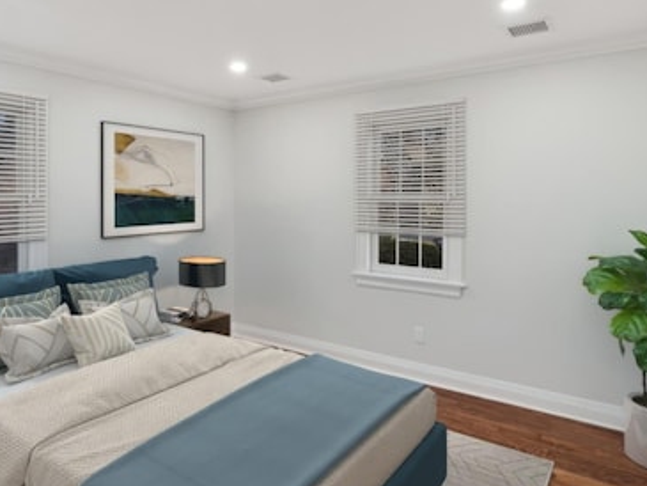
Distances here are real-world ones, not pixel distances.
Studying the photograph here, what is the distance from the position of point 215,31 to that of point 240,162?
7.42 feet

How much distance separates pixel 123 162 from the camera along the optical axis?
13.2 feet

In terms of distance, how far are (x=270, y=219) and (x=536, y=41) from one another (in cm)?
284

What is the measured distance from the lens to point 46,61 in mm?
3371

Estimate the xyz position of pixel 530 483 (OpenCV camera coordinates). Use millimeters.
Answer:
(1119, 1298, 2885)

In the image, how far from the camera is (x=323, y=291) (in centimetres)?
474

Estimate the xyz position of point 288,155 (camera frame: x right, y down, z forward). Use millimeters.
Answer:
(-369, -889, 4799)

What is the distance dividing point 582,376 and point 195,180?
3.60m

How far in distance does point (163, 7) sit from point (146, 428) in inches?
84.4

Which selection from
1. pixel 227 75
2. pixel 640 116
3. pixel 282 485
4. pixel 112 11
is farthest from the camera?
pixel 227 75

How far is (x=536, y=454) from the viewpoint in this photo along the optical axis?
10.5 feet

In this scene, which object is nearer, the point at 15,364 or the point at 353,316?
the point at 15,364

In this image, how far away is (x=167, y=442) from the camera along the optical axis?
79.0 inches

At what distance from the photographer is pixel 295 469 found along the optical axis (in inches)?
74.4

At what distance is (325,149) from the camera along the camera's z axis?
4581mm

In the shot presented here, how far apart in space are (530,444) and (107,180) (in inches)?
143

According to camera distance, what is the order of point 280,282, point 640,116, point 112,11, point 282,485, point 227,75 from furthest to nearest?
point 280,282 > point 227,75 > point 640,116 > point 112,11 > point 282,485

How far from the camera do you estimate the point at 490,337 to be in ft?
12.9

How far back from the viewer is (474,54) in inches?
139

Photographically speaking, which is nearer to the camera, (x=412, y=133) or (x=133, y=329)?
(x=133, y=329)

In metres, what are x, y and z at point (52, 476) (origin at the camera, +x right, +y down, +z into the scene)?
(-1.03, 0.87, 1.85)

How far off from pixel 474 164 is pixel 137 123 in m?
2.85

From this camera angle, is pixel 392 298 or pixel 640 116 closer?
pixel 640 116
